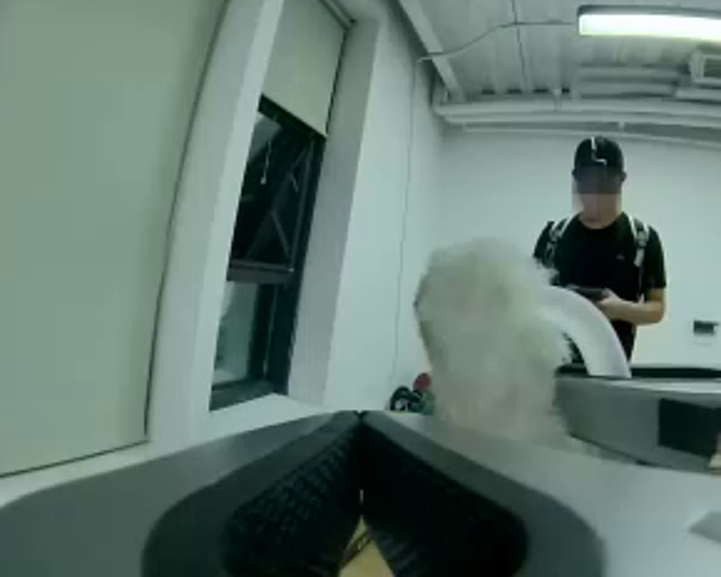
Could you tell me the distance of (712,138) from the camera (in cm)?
223.8

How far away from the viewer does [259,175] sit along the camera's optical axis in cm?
193.8

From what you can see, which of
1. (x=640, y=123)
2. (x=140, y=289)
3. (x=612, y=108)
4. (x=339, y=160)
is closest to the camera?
(x=140, y=289)

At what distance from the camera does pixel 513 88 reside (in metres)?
2.921

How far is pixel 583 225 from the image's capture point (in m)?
1.316

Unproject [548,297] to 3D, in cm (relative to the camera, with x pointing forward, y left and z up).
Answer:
(18.3, -9.7, -0.6)

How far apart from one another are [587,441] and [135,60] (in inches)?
53.40

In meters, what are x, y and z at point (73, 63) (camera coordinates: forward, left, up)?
(0.775, 0.808, 0.596)

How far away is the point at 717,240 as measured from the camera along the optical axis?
231.0 cm

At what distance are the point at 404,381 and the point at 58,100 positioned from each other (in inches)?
112.03

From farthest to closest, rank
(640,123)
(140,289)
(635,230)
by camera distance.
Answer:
(640,123) → (635,230) → (140,289)

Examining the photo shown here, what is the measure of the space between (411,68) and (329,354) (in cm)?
197.7

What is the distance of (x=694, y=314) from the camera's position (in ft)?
7.857

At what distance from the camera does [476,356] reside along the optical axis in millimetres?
163

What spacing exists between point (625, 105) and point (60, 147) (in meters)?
3.250

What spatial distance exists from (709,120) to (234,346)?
3571 millimetres

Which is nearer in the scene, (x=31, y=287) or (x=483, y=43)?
(x=31, y=287)

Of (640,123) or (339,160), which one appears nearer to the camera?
(339,160)

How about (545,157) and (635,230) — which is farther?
(545,157)

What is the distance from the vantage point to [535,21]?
1.965m

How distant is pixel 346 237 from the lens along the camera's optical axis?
75.07 inches

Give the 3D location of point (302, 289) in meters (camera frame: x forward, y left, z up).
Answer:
(2.005, 0.314, -0.009)

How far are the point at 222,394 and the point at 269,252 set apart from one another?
30.99 inches
